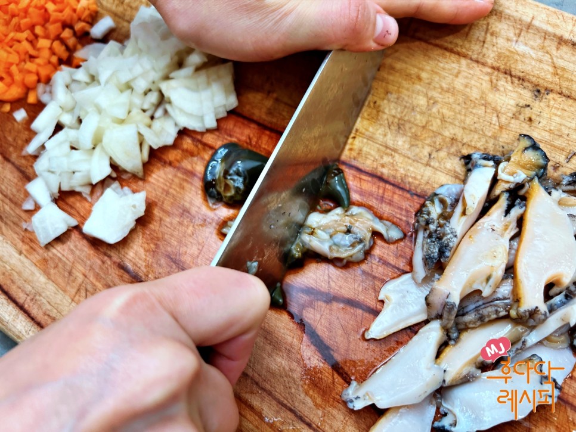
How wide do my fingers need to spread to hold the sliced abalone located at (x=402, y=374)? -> ~2.7 centimetres
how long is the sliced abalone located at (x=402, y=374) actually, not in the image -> ~5.9 centimetres
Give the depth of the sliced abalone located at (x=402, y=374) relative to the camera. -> ~34.1 centimetres
